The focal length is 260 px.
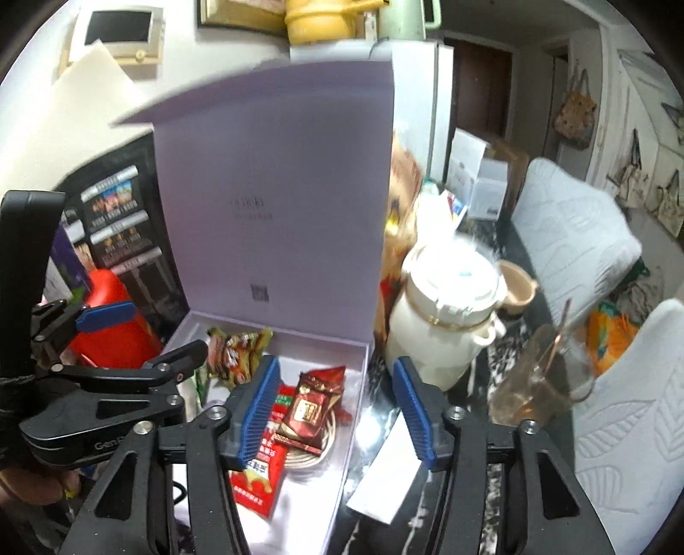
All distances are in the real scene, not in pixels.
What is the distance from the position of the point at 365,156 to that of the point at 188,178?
0.513 ft

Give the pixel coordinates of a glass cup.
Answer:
[534,379]

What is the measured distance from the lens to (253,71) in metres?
0.11

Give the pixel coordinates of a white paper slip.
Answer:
(384, 474)

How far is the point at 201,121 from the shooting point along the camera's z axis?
0.532 ft

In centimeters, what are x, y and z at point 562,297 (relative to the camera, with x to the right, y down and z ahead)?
(39.7, 1.1, 33.7)

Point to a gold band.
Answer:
(444, 324)

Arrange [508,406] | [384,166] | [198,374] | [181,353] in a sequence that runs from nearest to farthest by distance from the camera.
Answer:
1. [181,353]
2. [384,166]
3. [508,406]
4. [198,374]

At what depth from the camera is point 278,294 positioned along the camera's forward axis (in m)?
0.24

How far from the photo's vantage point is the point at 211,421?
7.1cm

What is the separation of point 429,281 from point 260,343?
0.18 meters

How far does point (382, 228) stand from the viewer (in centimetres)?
18.7

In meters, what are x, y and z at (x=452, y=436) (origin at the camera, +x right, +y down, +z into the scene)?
(0.037, 0.046, 0.069)

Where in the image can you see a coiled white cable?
(308, 460)

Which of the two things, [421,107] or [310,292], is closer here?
[310,292]

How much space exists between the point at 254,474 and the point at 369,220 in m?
0.24

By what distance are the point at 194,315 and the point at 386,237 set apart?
243 mm

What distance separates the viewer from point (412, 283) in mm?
202

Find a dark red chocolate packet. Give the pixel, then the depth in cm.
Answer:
(314,405), 20.9 cm

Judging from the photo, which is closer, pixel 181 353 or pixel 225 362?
pixel 181 353

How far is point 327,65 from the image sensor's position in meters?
0.11

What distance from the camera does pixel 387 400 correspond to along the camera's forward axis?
0.868ft
